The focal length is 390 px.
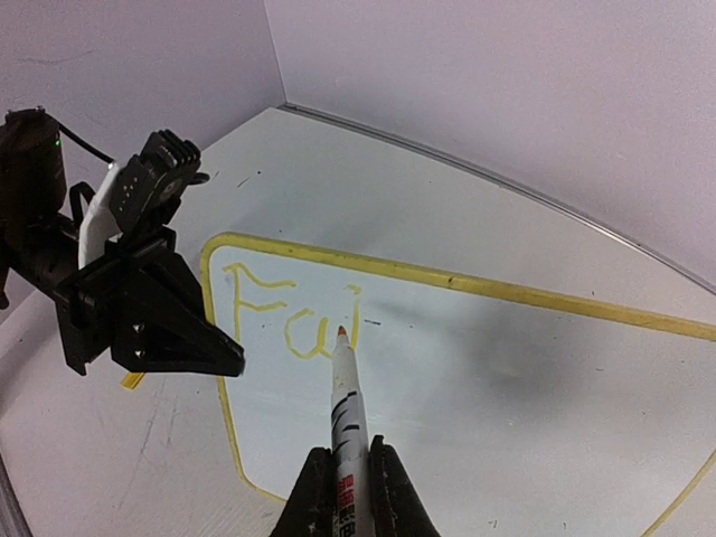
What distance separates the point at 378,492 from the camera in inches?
2.73

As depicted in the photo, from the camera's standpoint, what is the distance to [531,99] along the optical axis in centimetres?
42.0

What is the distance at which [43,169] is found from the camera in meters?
0.18

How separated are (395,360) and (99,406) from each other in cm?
36.4

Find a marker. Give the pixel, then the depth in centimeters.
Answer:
(345,392), 11.3 centimeters

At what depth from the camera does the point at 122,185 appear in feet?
0.56

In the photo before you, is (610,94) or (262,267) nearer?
(262,267)

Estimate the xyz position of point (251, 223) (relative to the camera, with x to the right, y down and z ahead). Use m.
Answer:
(-0.132, -0.061, 0.501)

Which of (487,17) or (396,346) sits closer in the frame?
(396,346)

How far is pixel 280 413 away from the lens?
0.22m

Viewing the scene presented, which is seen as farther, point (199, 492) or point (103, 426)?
point (103, 426)

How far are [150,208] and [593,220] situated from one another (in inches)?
20.60

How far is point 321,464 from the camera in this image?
77 mm

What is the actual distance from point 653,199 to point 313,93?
61.5cm

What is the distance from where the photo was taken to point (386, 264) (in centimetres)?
15.9

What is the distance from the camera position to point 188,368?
214 mm

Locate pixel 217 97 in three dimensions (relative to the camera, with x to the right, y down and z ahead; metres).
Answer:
(-0.249, -0.321, 0.647)

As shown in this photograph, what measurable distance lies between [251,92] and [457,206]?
48.7 centimetres
